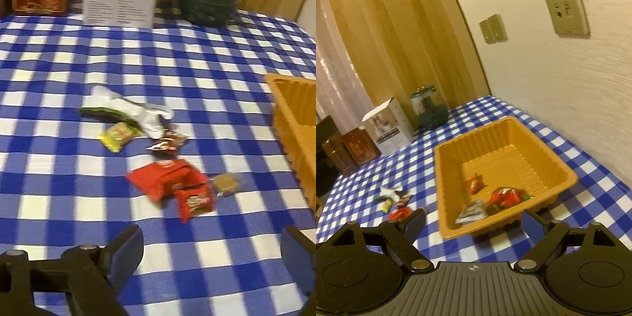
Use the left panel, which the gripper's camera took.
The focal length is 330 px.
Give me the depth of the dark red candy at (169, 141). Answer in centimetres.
37.2 centimetres
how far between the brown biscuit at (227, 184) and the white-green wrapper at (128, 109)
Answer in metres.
0.146 metres
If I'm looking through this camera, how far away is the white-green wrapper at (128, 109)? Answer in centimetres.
39.3 centimetres
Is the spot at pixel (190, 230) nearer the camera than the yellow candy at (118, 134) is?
yes
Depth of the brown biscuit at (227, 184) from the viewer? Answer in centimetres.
34.4 centimetres
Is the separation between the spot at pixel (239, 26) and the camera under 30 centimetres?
no
